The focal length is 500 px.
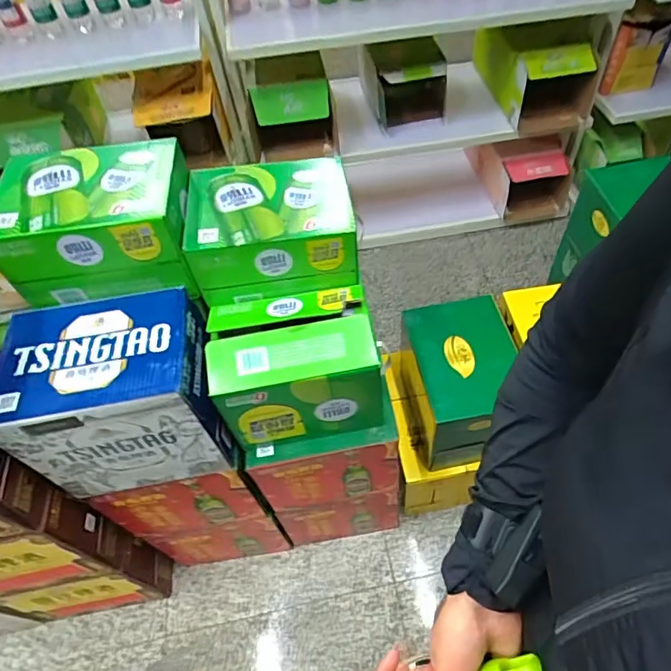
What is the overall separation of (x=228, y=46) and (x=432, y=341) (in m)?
1.07

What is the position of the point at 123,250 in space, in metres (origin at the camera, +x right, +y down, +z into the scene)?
(-0.322, -0.128, 0.798)

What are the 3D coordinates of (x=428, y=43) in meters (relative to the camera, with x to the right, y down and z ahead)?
(0.323, -1.004, 1.731)

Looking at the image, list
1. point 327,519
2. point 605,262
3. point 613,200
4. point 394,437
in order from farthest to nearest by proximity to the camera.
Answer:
point 327,519 → point 613,200 → point 394,437 → point 605,262

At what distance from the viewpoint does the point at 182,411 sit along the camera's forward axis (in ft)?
2.54

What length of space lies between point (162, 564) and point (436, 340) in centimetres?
92.4

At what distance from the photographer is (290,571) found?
136.7cm

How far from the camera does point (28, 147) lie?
160.6 centimetres

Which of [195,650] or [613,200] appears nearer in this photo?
[613,200]

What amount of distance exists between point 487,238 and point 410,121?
1.954 ft

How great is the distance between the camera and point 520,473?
391 mm

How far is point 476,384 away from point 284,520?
1.868 ft

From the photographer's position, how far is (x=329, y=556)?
1374 mm

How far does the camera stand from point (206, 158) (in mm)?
1764

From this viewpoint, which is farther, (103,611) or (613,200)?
(103,611)

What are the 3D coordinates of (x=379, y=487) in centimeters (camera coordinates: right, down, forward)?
(10.3, 34.6, 113.5)

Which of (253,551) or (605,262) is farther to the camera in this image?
(253,551)

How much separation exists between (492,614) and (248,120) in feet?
5.71

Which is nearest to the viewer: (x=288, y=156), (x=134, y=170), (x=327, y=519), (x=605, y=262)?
(x=605, y=262)

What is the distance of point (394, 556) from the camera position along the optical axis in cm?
135.9

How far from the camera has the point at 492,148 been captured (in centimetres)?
206.2

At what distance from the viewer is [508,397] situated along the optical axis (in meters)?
0.41

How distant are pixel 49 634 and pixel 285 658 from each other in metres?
0.63
